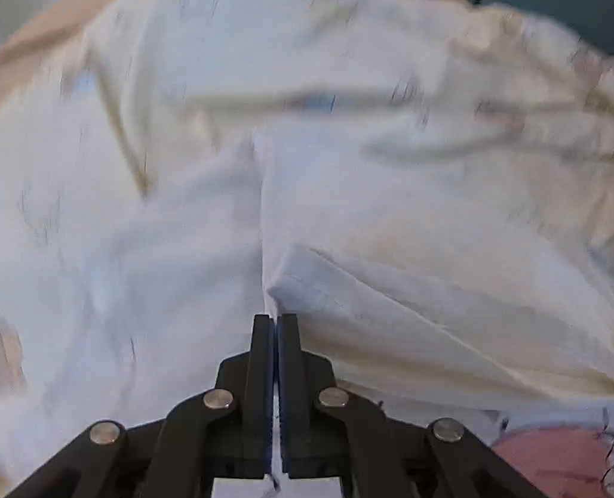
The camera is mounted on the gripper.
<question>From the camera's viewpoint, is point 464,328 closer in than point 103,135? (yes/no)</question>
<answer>Yes.</answer>
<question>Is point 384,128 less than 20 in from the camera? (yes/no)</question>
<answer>Yes.</answer>
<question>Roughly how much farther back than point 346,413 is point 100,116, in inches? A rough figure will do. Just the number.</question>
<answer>6</answer>
